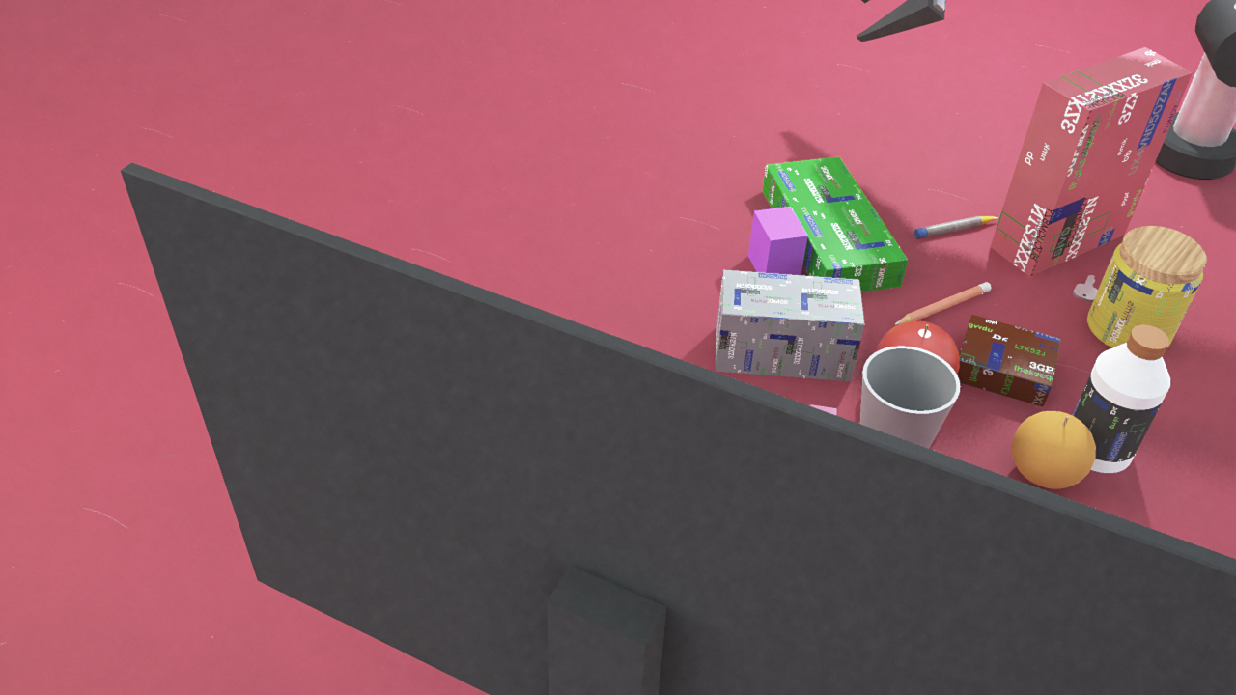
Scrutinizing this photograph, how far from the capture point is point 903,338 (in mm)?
1028

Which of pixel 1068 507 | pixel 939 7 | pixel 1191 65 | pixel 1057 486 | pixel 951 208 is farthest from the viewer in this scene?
pixel 1191 65

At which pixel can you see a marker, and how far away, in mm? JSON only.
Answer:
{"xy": [951, 227], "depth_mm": 1251}

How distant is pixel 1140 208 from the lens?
1303 millimetres

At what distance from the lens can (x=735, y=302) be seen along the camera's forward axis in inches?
41.19

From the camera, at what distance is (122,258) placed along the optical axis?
1190 mm

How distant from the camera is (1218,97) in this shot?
129.8 centimetres

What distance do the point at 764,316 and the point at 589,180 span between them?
1.213ft

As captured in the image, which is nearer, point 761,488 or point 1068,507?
point 1068,507

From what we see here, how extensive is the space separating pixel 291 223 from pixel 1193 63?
145.7 cm

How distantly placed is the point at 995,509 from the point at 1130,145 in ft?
2.838

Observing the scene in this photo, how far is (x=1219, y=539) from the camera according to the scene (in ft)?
3.124

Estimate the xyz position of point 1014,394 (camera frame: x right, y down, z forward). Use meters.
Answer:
(0.379, 0.045, 1.065)

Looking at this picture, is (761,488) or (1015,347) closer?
(761,488)

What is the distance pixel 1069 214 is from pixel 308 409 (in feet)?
2.851

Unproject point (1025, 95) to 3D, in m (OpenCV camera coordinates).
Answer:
(0.544, -0.337, 1.487)

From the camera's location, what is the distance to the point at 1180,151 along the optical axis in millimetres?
1337

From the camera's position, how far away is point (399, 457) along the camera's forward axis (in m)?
0.592

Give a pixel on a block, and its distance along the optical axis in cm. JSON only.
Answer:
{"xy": [777, 241], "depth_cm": 114.5}
